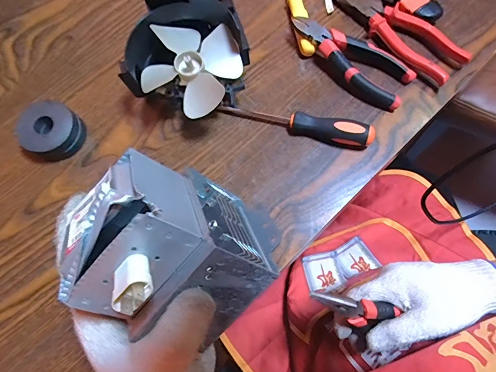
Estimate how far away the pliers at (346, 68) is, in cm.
42.7
